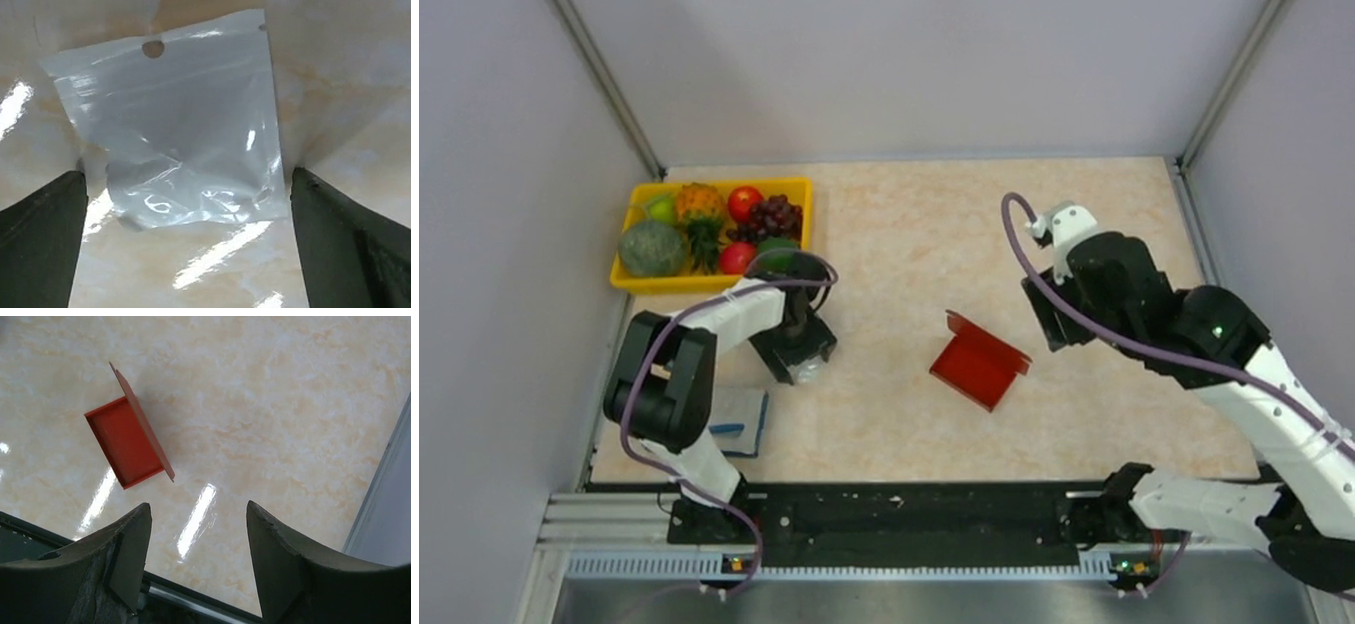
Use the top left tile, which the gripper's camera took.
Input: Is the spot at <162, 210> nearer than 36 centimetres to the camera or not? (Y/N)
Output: Y
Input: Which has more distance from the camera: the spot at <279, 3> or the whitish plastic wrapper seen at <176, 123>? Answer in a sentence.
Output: When the whitish plastic wrapper seen at <176, 123> and the spot at <279, 3> are compared by camera distance, the farther is the whitish plastic wrapper seen at <176, 123>.
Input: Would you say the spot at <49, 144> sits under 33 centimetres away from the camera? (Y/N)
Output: Y
